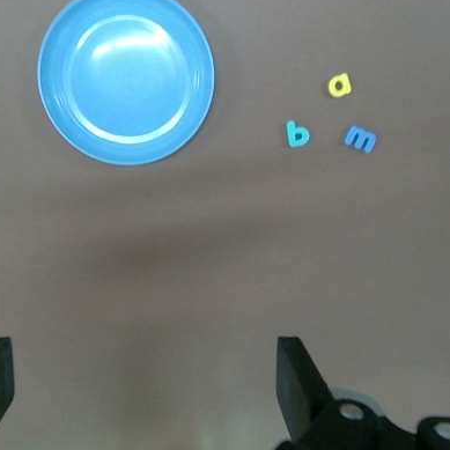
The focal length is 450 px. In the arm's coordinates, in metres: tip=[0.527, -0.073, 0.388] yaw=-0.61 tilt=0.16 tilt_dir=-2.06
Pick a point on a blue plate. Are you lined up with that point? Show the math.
Blue plate: pixel (126, 68)
Where the gripper would land: (159, 154)
Offset right in the picture ~ -0.035 m
Offset up in the picture ~ 0.099 m
Picture right, in the arm's axes = (cos(yaw), sin(yaw)) = (cos(-0.61), sin(-0.61)) = (0.820, -0.573)
Picture up, in the arm's axes = (-sin(yaw), cos(yaw)) = (0.573, 0.820)
Move = offset right * picture right + offset up * picture up = -0.035 * (0.820, -0.573) + 0.099 * (0.573, 0.820) = (0.028, 0.101) m
New position = tip + move = (0.527, -0.073) + (0.028, 0.101) = (0.555, 0.028) m
Length of the move = sqrt(0.028**2 + 0.101**2) = 0.105 m
Lined up (within 0.02 m)? 0.105 >= 0.02, so no
